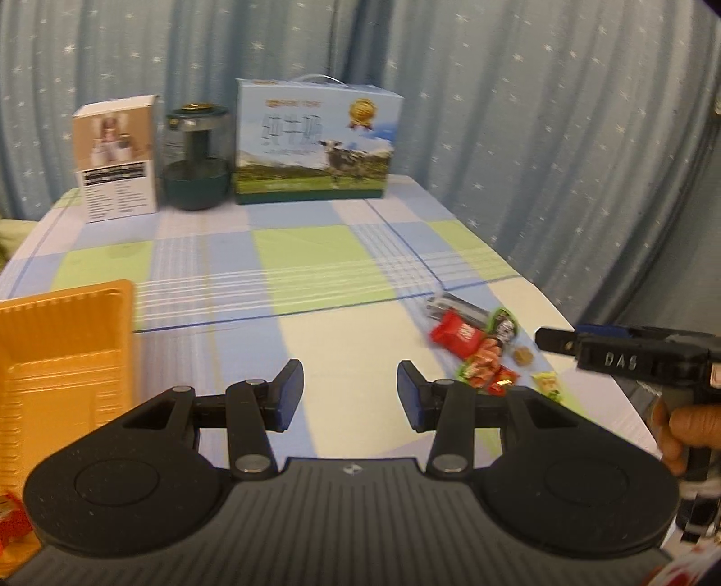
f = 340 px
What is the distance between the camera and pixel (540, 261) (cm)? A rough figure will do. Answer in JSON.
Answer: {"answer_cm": 107}
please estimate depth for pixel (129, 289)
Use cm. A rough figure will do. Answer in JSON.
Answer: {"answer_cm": 26}
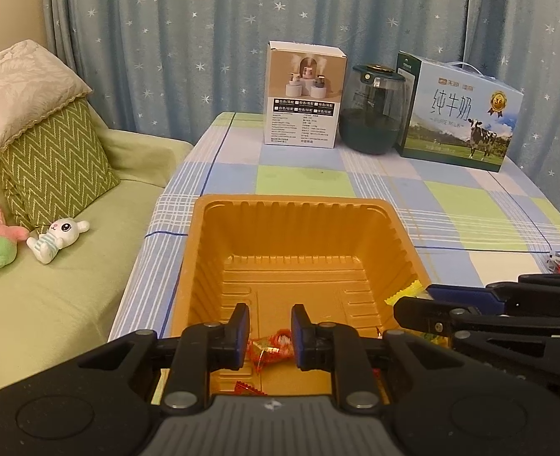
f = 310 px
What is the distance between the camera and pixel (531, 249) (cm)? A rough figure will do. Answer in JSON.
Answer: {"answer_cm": 39}
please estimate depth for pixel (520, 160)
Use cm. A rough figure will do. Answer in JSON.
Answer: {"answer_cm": 72}
